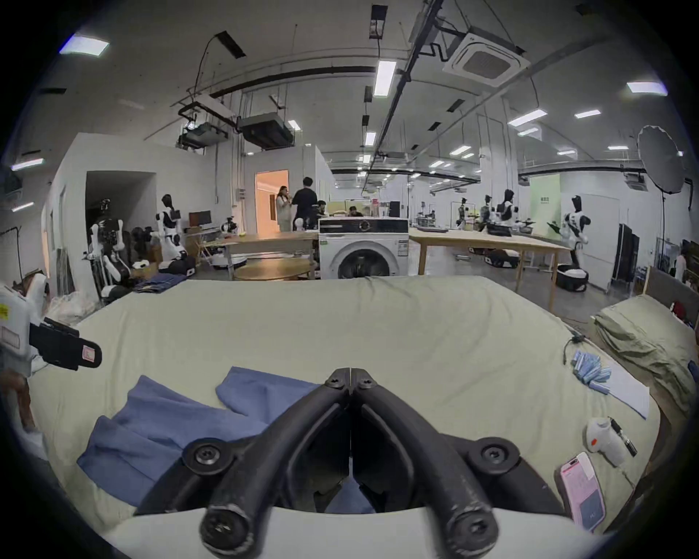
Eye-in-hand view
Prompt: Depth-wise, the spot at pixel (x=193, y=135) or the spot at pixel (x=517, y=324): which comes first?
Response: the spot at pixel (x=517, y=324)

Prompt: How much more depth does the spot at pixel (x=359, y=106) have than the spot at pixel (x=482, y=125)?
Response: 4.6 feet

Prompt: Estimate the distance between the camera and the spot at pixel (x=232, y=159).
Response: 15.5 feet

Prompt: What's the distance to the spot at pixel (x=287, y=341) from the camera position?
Response: 1.6 feet

Prompt: Tell me the distance between the camera and the spot at pixel (x=351, y=147).
Response: 24.1 feet

